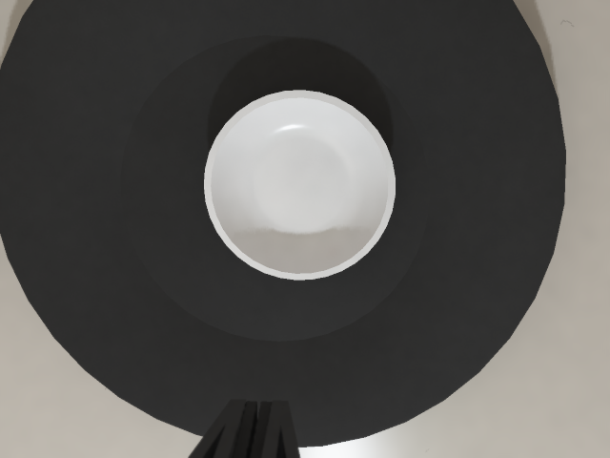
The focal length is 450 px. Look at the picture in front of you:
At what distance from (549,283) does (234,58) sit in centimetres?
18.0

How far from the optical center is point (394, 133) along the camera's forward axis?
0.653ft

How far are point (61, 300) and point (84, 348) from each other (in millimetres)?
26

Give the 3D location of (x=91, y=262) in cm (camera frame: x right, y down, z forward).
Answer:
(-10.2, 1.6, 21.6)

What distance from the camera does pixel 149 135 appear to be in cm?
20.5

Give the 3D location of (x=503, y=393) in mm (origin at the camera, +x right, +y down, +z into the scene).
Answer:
(103, 85, 235)

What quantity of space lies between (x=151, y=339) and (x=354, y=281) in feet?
0.34

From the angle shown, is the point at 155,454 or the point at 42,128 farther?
the point at 155,454

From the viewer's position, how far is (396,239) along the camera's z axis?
0.21 metres

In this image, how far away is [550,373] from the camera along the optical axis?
0.756 ft

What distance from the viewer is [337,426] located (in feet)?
0.74

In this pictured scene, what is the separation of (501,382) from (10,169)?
0.26 metres

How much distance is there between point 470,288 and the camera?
0.21 m

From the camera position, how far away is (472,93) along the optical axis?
0.610 feet

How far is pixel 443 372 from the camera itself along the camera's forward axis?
0.708 ft

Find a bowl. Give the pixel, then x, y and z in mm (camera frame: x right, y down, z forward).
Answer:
(299, 184), at (-2, -20, 203)

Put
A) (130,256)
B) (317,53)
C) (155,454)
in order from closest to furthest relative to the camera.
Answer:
(317,53), (130,256), (155,454)

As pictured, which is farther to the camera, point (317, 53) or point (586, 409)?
point (586, 409)

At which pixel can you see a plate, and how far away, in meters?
[156, 253], 0.220 meters
